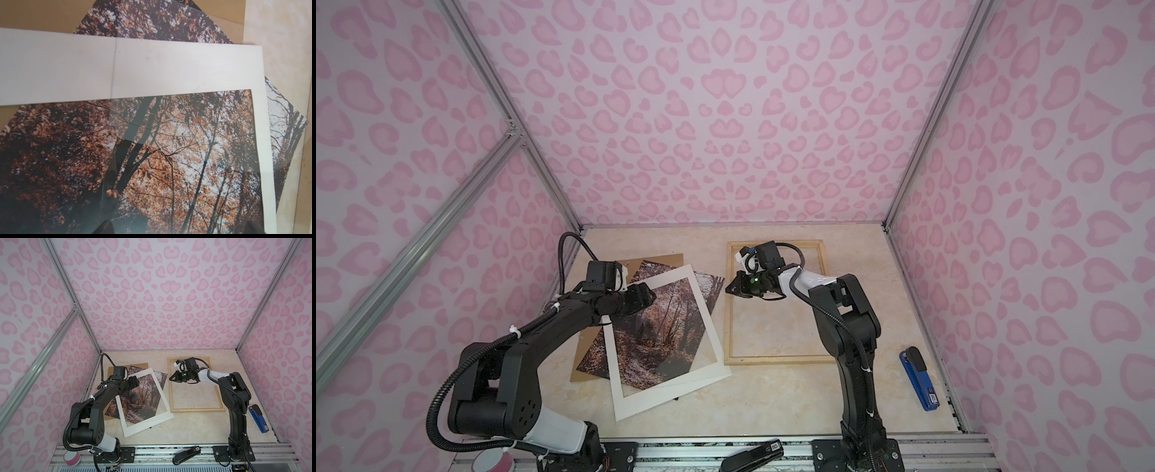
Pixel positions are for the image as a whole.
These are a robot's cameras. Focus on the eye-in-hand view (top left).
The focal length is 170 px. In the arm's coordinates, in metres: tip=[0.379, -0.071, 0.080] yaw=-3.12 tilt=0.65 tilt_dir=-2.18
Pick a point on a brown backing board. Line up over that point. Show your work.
Brown backing board: pixel (8, 5)
Where the gripper would land: (144, 196)
Error right in the image ≈ -0.101 m
Error up in the image ≈ 0.140 m
Image right, in the arm's axes = (cos(yaw), sin(yaw)) = (cos(-3.12), sin(-3.12)) = (-1.000, -0.022)
Image up, in the arm's axes = (-sin(yaw), cos(yaw)) = (0.022, -1.000)
Move = error right × image right + error up × image up = -0.101 × (-1.000, -0.022) + 0.140 × (0.022, -1.000) = (0.104, -0.138) m
New position = tip + move = (0.379, -0.071) + (0.104, -0.138) = (0.483, -0.209) m
Distance to move = √(0.104² + (-0.138)²) = 0.173 m
Lined up already (within 0.02 m)? 0.173 ≥ 0.02, so no
